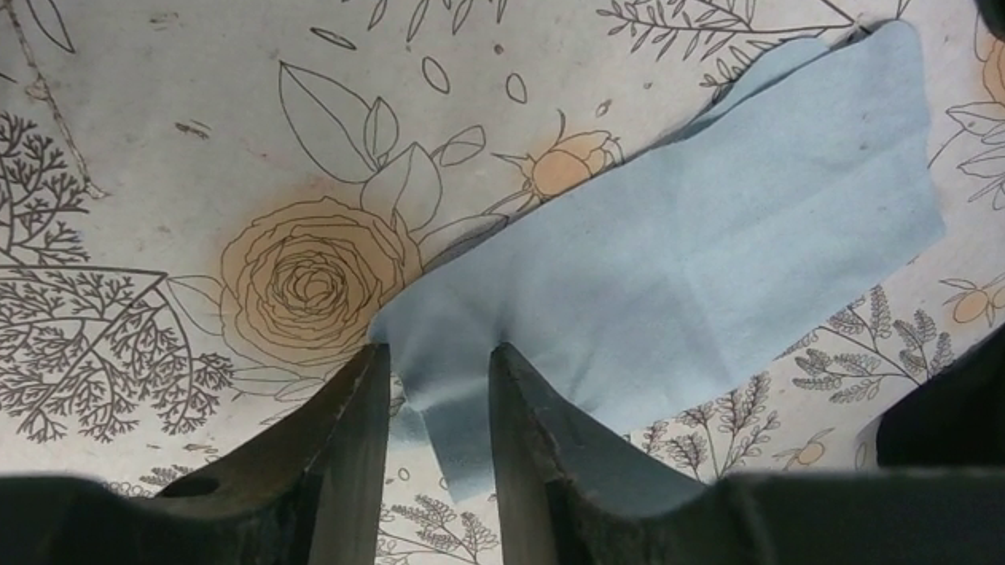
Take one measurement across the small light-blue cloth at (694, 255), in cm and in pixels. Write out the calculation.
Real size ≈ 13.8 cm
Edge pixels: (413, 440), (926, 105)
Size in the image = √((926 − 413)² + (440 − 105)²) = 613 px
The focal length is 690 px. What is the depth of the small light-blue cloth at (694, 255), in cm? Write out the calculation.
Depth = focal length × real size ÷ size in the image = 690 × 13.8 ÷ 613 = 15.5 cm
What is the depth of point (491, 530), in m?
0.191
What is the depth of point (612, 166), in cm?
14.0
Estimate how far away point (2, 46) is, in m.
0.103
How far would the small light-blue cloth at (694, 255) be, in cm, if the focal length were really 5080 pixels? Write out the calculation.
Depth = focal length × real size ÷ size in the image = 5080 × 13.8 ÷ 613 = 114.4 cm
